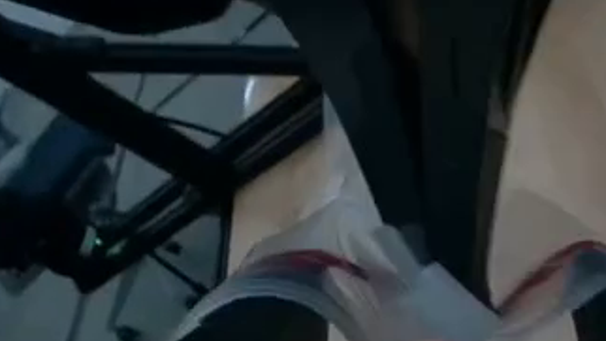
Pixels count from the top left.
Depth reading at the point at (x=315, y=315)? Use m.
0.094 m
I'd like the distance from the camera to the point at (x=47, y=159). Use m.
1.753 m
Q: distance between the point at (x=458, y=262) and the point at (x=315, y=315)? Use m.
0.030 m
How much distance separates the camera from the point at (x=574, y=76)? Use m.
0.398 m
